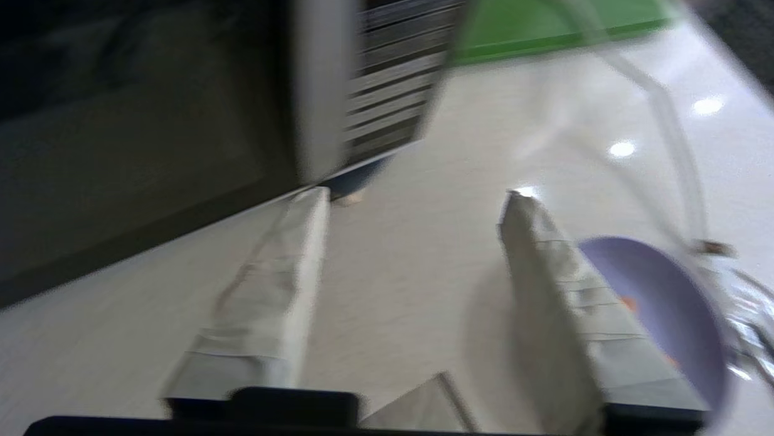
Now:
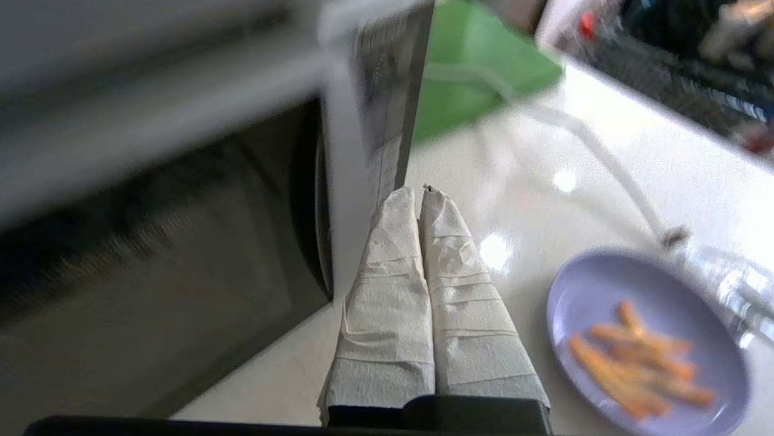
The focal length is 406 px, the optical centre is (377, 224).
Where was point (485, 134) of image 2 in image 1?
[551, 75]
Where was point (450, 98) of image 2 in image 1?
[527, 21]
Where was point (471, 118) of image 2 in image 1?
[540, 53]
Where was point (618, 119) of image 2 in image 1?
[711, 99]
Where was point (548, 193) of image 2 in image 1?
[595, 160]
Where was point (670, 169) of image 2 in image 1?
[744, 172]
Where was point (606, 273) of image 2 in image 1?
[621, 262]
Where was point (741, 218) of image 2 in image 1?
out of view
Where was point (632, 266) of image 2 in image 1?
[652, 263]
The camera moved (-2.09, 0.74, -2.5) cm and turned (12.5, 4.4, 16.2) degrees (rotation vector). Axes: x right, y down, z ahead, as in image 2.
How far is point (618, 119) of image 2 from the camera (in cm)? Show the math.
Same point in image 1: (711, 99)
Lens distortion: small
Corrected for the turn = (711, 99) rotated by (-12.5, -4.4, -16.2) degrees = (614, 121)
Shift in x = 614 - 618 = -4 px, too small to triangulate
Depth by eye ~ 60.4 cm
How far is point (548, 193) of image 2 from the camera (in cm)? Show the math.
Same point in image 1: (595, 160)
Lens distortion: small
Corrected for the turn = (595, 160) rotated by (-12.5, -4.4, -16.2) degrees = (539, 198)
Shift in x = 539 - 548 = -9 px, too small to triangulate
Depth by eye ~ 51.9 cm
